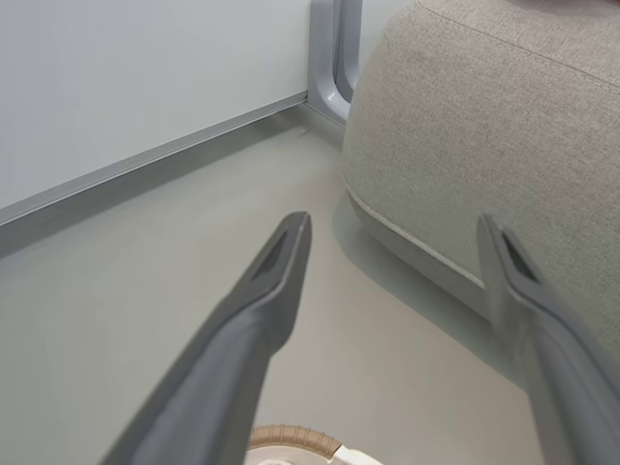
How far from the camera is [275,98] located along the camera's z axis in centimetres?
64.6

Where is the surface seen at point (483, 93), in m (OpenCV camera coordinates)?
(0.134, -0.109, 0.298)

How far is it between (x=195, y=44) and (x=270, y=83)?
142 mm

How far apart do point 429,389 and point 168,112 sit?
44.9cm

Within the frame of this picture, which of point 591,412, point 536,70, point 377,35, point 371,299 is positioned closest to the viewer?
point 591,412

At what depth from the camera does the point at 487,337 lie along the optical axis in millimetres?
475

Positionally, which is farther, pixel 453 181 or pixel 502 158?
pixel 453 181

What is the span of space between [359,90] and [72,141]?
0.314m

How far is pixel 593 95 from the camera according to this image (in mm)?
255

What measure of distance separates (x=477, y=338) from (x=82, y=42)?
527 mm

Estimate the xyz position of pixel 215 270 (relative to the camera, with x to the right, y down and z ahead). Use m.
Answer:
(-0.110, 0.044, 0.525)

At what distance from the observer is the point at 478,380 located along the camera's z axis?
1.445 ft

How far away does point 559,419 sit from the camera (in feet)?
0.195

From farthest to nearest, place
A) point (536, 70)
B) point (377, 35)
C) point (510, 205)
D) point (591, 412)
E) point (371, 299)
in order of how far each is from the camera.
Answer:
point (377, 35)
point (371, 299)
point (510, 205)
point (536, 70)
point (591, 412)

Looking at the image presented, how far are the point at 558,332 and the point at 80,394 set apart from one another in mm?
455

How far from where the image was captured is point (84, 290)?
1.635 ft

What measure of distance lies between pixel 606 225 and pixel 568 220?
0.026 meters

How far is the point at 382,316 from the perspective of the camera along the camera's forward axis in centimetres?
49.0

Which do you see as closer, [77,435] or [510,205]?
[510,205]

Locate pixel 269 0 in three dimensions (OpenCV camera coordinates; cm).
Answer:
(-5.3, -30.5, 53.4)

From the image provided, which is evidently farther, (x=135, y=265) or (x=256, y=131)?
(x=256, y=131)

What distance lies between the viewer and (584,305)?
1.017ft

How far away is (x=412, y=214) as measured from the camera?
0.399 meters
